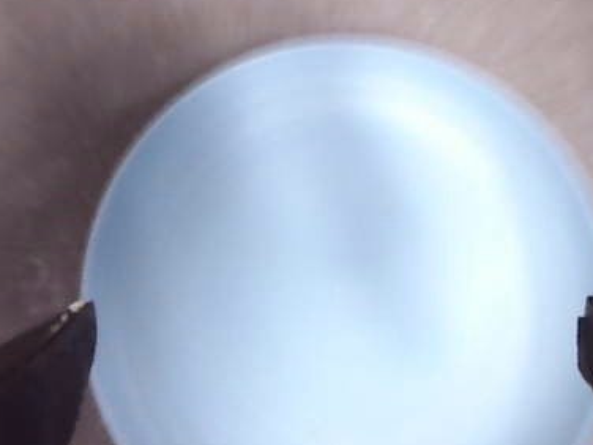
Query: Tell me whether the jaws would still fall short of the plate at pixel x=350, y=248 once pushed 9 cm along their axis. True or false?
Result: true
Query: How big is the sideways gap from the hand to the plate at pixel x=350, y=248, and which way? (Unit: cm)
Result: The left/right gap between the gripper fingers and the plate at pixel x=350, y=248 measures 0.4 cm right.
